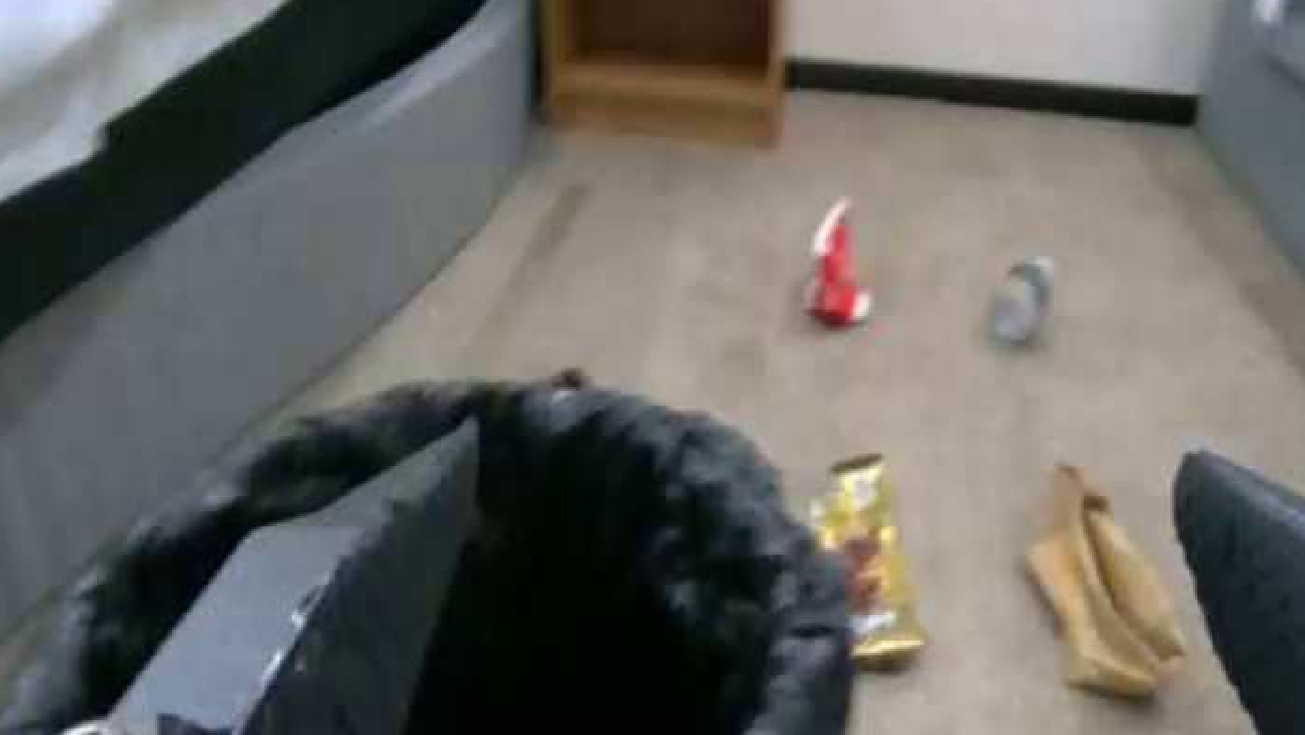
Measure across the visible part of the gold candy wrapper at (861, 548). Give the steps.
True size ≈ 19.3 cm
Edges: (842, 464), (889, 666)
Size in pixels = √((889 − 842)² + (666 − 464)²) = 207 px
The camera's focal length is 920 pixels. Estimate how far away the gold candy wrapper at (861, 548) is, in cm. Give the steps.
Depth = focal length × true size ÷ size in pixels = 920 × 19.3 ÷ 207 = 85.8 cm
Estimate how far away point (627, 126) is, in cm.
161.0
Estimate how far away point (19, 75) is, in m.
0.522
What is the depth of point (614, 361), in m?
1.045
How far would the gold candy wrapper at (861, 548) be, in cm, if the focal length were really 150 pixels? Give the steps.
Depth = focal length × true size ÷ size in pixels = 150 × 19.3 ÷ 207 = 14.0 cm
